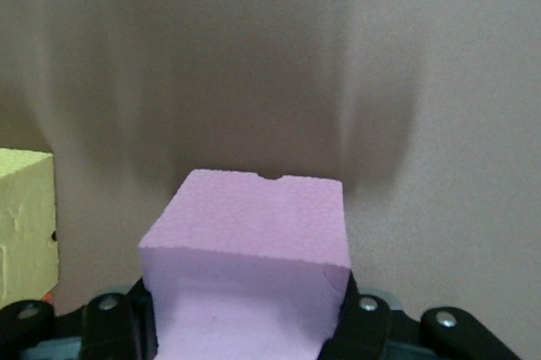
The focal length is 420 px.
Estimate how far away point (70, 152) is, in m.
0.18
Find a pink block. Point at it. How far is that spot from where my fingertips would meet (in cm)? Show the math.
Where the fingertips would meet: pixel (255, 279), depth ~ 16.4 cm
Pink block: pixel (246, 260), depth ~ 11.3 cm
Forward = object depth - fingertip depth = 11.3 - 16.4 = -5.1 cm
Right of the fingertips ~ 0.1 cm
Down from the fingertips ~ -2.5 cm
Straight-line distance = sqrt(forward**2 + right**2 + down**2) = sqrt((-5.1)**2 + 0.1**2 + (-2.5)**2) = 5.7 cm
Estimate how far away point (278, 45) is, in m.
0.16
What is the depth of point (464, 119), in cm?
16.2
